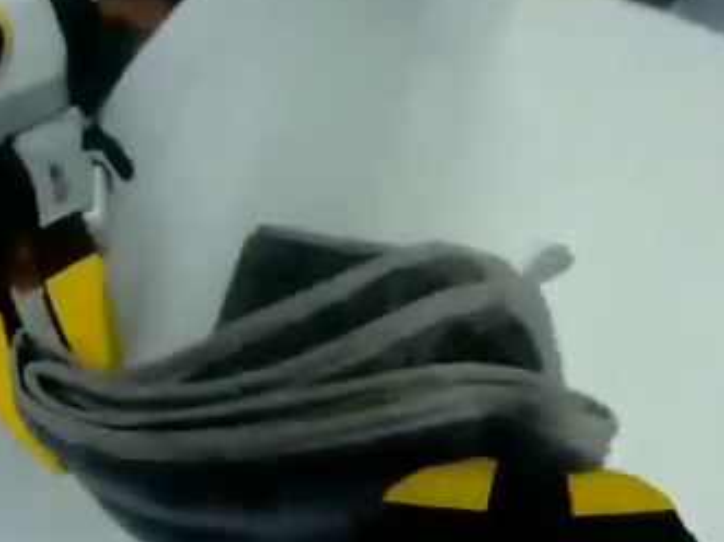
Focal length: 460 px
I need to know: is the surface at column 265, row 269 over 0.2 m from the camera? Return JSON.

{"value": true}

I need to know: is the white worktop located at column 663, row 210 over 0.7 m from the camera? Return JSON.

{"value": false}

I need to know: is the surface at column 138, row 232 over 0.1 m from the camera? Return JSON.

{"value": true}

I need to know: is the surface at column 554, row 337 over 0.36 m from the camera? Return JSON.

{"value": false}

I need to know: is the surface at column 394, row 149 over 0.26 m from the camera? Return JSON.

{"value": true}

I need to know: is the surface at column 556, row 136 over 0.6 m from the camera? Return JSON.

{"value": false}

